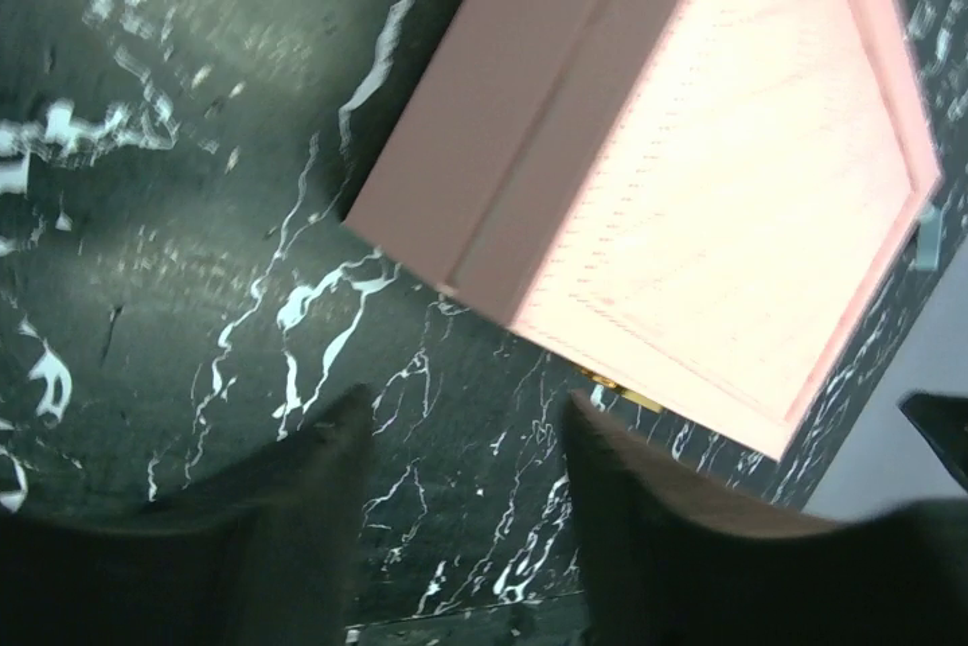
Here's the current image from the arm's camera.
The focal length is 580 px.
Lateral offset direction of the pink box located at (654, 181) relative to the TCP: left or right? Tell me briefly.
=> Right.
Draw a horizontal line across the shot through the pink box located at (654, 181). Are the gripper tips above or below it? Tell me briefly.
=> In the shot, the gripper tips are below the pink box located at (654, 181).
